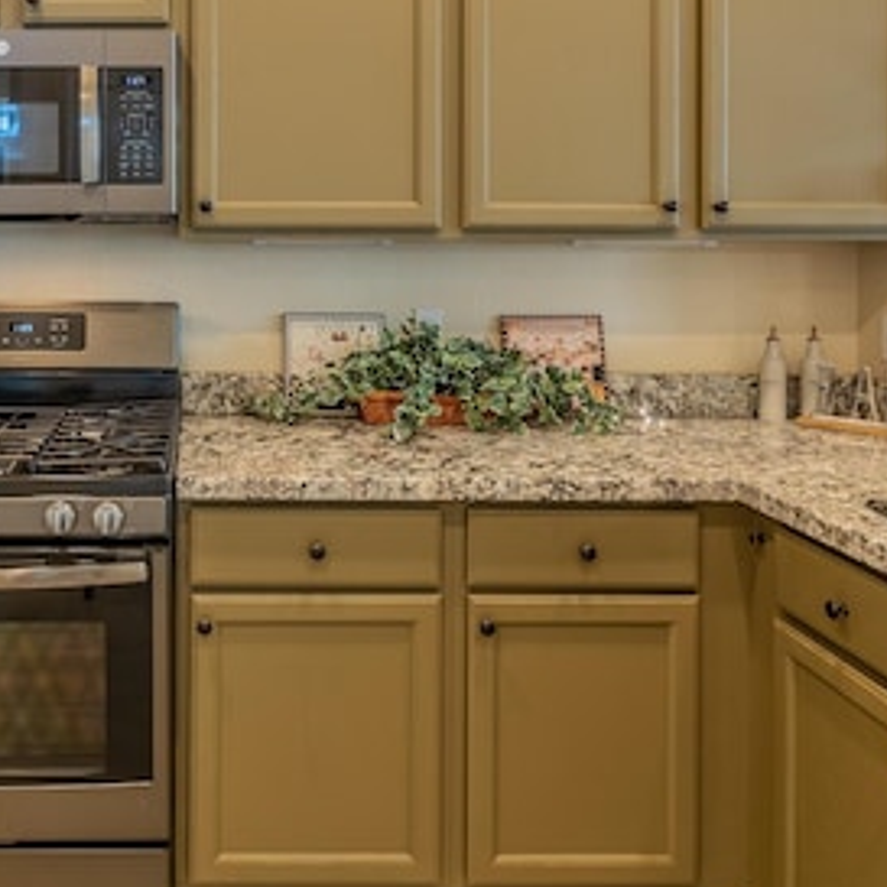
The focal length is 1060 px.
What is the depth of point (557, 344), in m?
2.760
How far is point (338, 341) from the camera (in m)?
2.746
